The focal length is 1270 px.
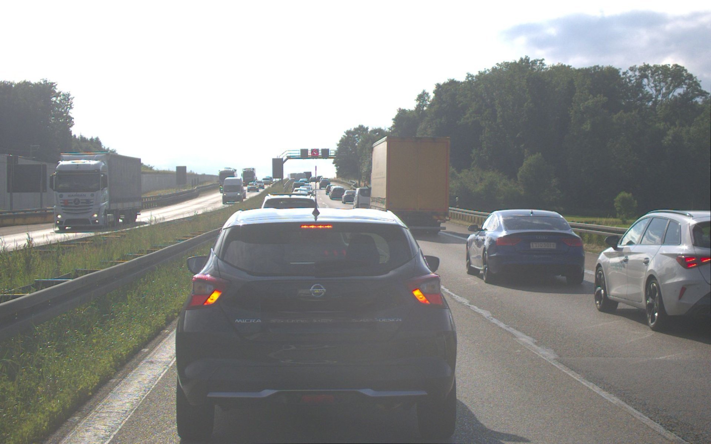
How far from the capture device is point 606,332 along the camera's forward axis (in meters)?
15.1

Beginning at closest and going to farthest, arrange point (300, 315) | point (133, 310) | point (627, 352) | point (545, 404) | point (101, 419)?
point (300, 315), point (101, 419), point (545, 404), point (627, 352), point (133, 310)

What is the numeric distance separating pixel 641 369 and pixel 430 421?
4.17 m

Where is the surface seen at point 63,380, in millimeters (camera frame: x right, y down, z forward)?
(-2151, 1201, 9422)

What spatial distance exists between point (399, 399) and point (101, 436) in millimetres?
2100

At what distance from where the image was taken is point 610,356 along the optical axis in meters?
12.7

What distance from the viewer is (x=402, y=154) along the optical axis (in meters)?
50.9

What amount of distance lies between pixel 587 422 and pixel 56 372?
12.8 ft

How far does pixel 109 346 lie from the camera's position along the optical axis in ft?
38.8

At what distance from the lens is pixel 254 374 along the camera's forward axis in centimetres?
755

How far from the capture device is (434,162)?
167 feet

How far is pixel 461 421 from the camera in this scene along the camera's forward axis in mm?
8766

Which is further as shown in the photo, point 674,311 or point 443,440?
point 674,311

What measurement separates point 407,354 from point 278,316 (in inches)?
33.3

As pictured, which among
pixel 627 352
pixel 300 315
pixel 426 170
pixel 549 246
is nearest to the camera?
pixel 300 315

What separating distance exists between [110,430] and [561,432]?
299 centimetres

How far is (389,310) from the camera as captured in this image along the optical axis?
760 centimetres

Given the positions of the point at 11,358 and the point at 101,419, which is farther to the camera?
the point at 11,358

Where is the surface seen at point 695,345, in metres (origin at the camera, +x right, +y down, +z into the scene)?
(3.71, 1.38, 13.75)

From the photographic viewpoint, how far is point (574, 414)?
9.10 metres

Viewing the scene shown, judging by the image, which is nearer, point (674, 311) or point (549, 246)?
point (674, 311)

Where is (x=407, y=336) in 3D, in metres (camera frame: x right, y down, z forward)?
(0.33, 0.71, 7.56)

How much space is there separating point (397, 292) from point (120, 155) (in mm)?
62913
